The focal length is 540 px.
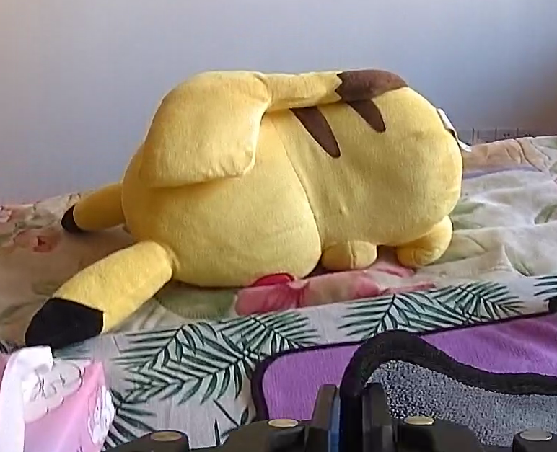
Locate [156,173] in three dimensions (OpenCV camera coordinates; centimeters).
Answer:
(-11.5, -5.0, 49.5)

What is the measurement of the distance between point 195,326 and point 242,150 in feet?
0.571

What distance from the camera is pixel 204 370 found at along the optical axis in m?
0.416

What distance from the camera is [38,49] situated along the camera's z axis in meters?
1.415

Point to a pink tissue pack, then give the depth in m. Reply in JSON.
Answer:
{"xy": [25, 425], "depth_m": 0.280}

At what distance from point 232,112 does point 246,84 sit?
0.043 meters

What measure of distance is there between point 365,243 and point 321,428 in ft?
1.629

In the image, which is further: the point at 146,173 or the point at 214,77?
the point at 214,77

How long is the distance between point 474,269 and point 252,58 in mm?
1109

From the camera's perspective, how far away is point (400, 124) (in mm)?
568

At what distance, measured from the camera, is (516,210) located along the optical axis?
0.720 meters

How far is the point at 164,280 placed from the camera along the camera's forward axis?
20.68 inches

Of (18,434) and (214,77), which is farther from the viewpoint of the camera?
(214,77)

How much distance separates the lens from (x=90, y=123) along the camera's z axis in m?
1.527

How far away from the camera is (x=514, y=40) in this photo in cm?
153.2

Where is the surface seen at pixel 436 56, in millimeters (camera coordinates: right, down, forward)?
(470, -529, 1544)

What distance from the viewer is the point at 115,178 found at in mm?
1600

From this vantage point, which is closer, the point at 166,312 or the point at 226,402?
the point at 226,402
